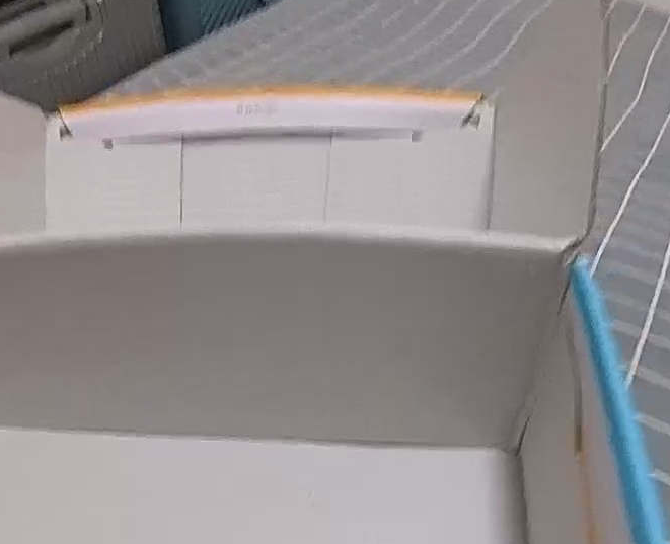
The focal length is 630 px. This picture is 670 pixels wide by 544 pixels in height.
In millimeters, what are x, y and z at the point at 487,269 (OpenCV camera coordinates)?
(56, -2, 227)

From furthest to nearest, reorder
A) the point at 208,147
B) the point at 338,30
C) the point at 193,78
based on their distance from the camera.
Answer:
1. the point at 338,30
2. the point at 193,78
3. the point at 208,147

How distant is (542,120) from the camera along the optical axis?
11.69 inches

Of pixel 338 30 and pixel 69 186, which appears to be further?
pixel 338 30

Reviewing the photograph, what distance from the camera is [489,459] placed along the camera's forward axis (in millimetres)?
283

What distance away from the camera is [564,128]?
0.850 ft

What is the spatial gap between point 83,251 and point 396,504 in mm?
175

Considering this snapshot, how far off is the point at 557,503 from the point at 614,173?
0.453m

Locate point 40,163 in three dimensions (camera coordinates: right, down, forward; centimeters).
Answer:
(-23.3, -9.7, 46.0)

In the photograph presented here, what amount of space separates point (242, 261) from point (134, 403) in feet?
0.345

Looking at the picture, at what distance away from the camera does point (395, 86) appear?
75.0 cm

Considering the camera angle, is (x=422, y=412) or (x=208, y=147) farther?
(x=208, y=147)

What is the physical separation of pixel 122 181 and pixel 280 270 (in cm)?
27.8

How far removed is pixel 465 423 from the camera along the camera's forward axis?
10.93 inches

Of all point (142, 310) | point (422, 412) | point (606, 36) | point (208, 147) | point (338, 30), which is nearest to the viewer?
point (606, 36)

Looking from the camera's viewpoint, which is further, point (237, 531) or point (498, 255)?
point (237, 531)

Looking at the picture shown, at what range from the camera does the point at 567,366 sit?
0.696 feet

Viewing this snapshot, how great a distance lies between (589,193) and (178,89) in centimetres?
66.7

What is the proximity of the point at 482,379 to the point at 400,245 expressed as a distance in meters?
0.076

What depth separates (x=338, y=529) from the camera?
10.12 inches

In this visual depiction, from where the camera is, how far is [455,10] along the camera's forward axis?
977mm

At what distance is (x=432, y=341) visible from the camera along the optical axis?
0.250 meters

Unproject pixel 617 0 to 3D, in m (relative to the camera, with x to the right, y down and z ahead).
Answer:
(0.503, -0.532, 0.999)
